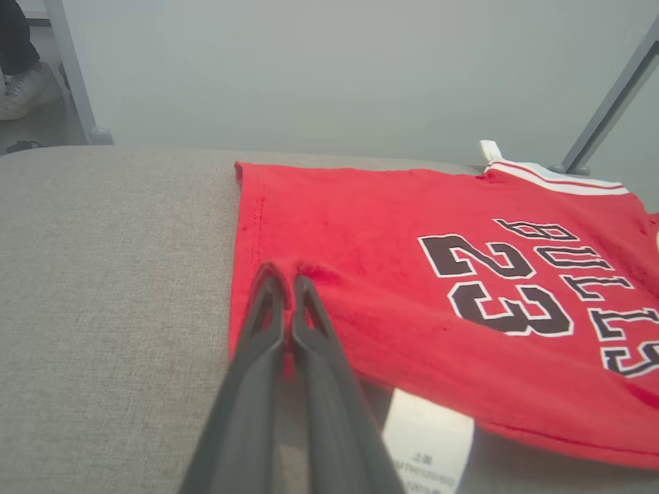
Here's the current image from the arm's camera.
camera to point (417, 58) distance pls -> 55.9 centimetres, roughly.
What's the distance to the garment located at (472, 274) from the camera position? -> Roughly 25.0 centimetres from the viewpoint.
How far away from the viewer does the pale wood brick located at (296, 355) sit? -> I'd need a view that shows the pale wood brick, and this one doesn't.
